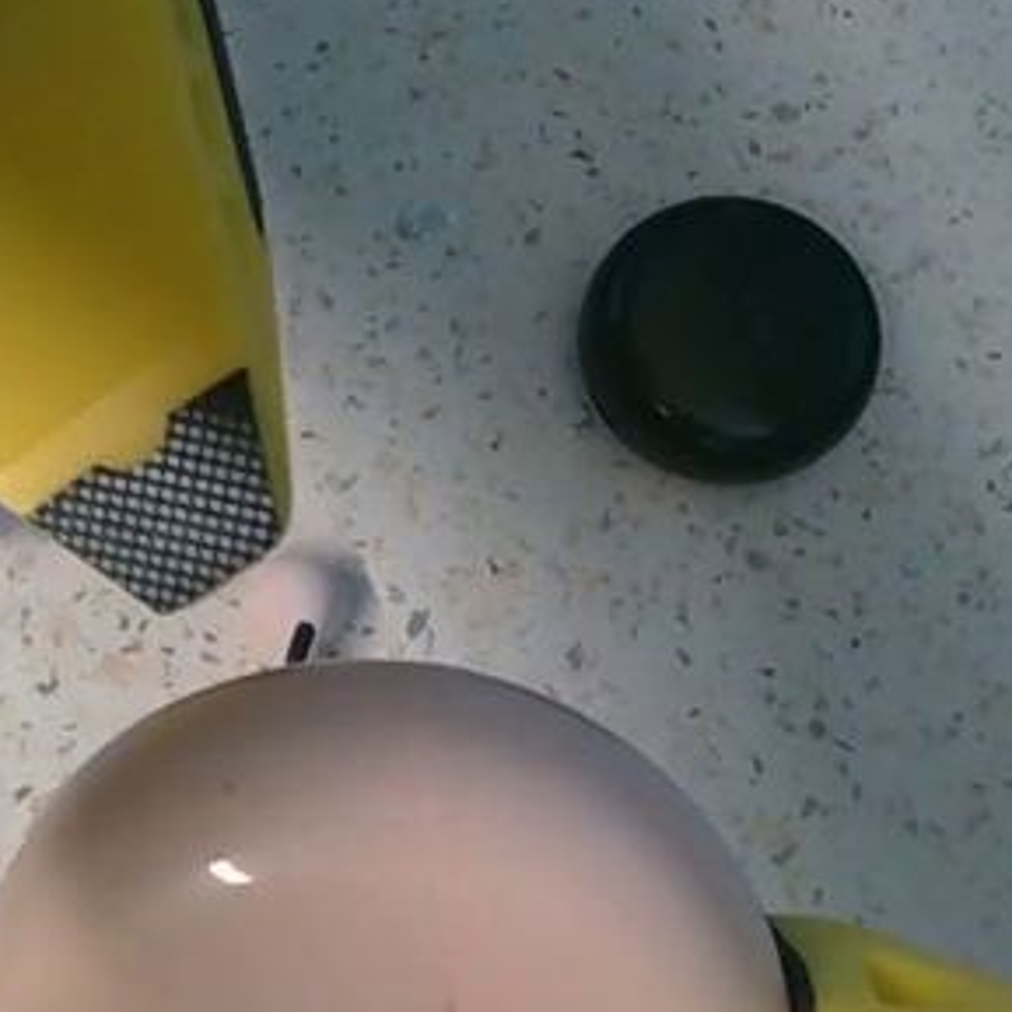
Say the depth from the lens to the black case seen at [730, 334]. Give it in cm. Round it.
22 centimetres.
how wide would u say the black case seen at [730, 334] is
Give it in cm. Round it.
5 centimetres.
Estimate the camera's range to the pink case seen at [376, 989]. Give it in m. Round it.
0.07 metres.
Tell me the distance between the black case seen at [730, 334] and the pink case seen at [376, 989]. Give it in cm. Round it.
17 centimetres.
